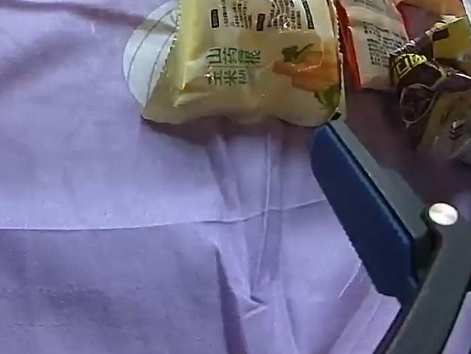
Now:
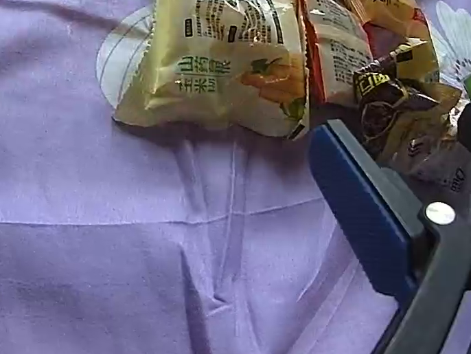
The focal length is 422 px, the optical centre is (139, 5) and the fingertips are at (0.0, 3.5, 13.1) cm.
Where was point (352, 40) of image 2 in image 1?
[386, 21]
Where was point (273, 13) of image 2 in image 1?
out of view
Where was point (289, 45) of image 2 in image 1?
[320, 30]
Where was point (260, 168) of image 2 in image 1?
[296, 161]
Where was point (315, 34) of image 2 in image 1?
[347, 17]
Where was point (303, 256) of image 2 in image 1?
[343, 250]
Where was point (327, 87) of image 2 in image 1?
[363, 72]
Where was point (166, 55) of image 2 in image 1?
[193, 48]
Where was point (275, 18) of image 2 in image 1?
[304, 3]
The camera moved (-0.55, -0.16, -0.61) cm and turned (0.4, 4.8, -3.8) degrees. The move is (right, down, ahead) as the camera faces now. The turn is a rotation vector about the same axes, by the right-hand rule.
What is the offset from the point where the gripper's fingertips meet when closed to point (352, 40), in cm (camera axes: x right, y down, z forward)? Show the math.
In image 1: (386, 21)
Lens distortion: too large to triangulate
Depth ≈ 22.6 cm
Right of the camera ≈ 12.6 cm
Down from the camera ≈ 2.1 cm
From the fingertips = (right, down, depth) - fingertips = (12.6, 2.1, 22.6) - (0.0, 3.5, 13.1) = (12.6, -1.4, 9.5) cm
Between the fingers? no
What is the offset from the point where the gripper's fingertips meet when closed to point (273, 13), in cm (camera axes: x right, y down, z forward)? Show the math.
In image 1: out of view, so can't triangulate
Depth ≈ 20.4 cm
Right of the camera ≈ 6.7 cm
Down from the camera ≈ 0.4 cm
From the fingertips = (right, down, depth) - fingertips = (6.7, 0.4, 20.4) - (0.0, 3.5, 13.1) = (6.7, -3.1, 7.3) cm
Between the fingers? no
